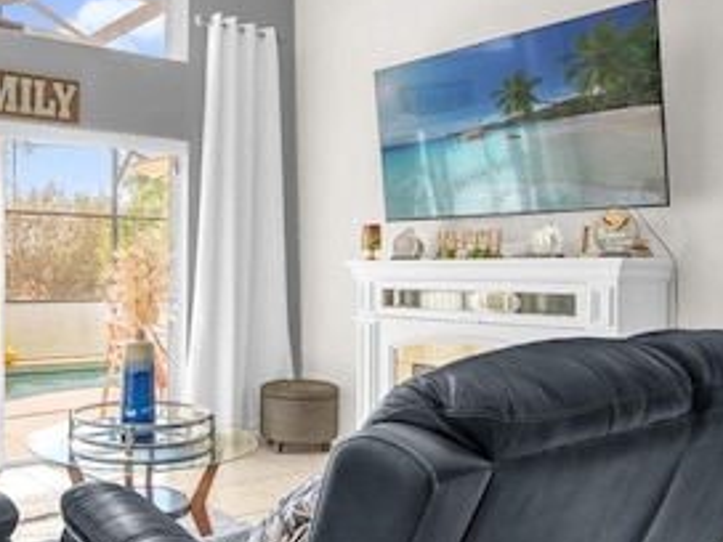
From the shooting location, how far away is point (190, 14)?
486 cm

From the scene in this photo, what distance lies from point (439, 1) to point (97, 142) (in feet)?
6.62

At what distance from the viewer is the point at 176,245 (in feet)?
15.9

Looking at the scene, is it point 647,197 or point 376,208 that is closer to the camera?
point 647,197

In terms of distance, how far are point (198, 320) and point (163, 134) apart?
1117 millimetres

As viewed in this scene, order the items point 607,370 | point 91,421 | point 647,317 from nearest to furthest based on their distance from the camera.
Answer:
point 607,370 → point 91,421 → point 647,317

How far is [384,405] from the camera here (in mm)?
1165

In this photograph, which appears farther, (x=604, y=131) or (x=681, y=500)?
(x=604, y=131)

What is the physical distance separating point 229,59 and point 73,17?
95cm

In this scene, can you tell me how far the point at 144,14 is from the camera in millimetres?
4943

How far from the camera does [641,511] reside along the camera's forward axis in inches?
60.0

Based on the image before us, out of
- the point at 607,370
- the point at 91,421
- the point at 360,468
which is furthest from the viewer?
the point at 91,421

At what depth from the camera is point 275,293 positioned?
200 inches

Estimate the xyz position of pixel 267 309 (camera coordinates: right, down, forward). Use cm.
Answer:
(-59, 24, 505)

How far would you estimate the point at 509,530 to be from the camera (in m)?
1.22

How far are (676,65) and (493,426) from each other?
309 cm

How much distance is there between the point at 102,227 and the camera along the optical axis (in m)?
5.17

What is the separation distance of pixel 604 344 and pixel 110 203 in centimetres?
424

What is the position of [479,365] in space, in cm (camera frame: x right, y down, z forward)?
(15, 13, 121)

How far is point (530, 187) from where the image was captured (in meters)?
4.08

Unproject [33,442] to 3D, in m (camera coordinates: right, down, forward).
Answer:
(-1.16, 0.61, 2.75)

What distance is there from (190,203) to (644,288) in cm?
249

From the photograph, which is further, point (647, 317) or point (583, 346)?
point (647, 317)
